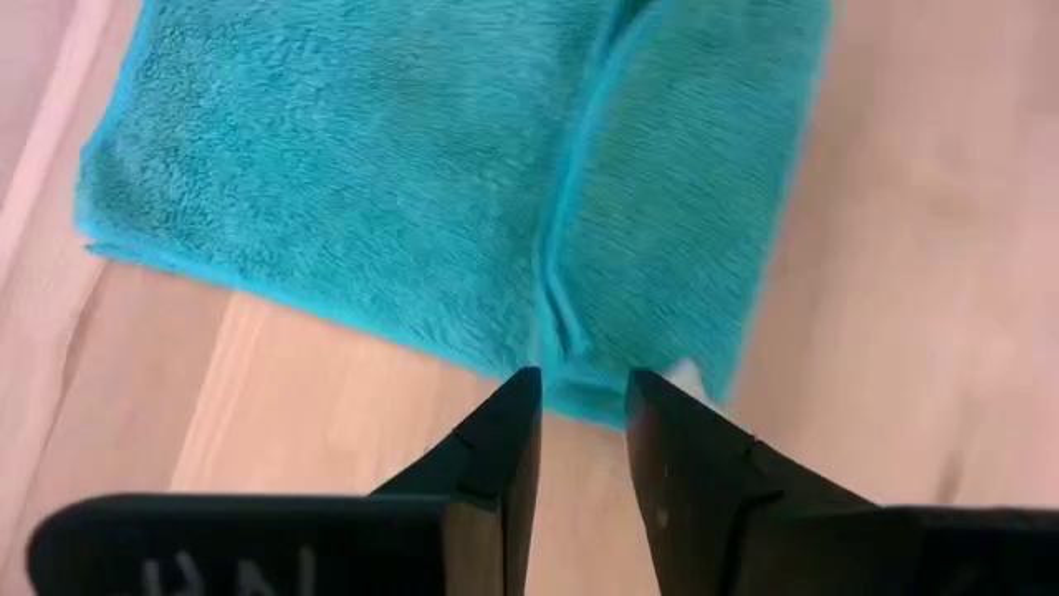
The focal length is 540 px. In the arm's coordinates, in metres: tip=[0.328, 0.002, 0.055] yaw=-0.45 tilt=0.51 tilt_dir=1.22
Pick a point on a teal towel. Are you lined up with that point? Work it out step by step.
Teal towel: at (472, 173)
Going straight down, the gripper lands at: (578, 393)
Error right in the picture ≈ -0.033 m
Error up in the picture ≈ 0.072 m
Picture right, in the arm's axes = (cos(yaw), sin(yaw)) = (cos(-0.45), sin(-0.45)) = (0.900, -0.435)
Picture up, in the arm's axes = (-sin(yaw), cos(yaw)) = (0.435, 0.900)
Move = error right × picture right + error up × picture up = -0.033 × (0.900, -0.435) + 0.072 × (0.435, 0.900) = (0.002, 0.079) m
Goal = tip + move = (0.328, 0.002) + (0.002, 0.079) = (0.330, 0.081) m
Distance to move = √(0.002² + 0.079²) = 0.079 m
Lined up (within 0.02 m)? 0.079 ≥ 0.02, so no
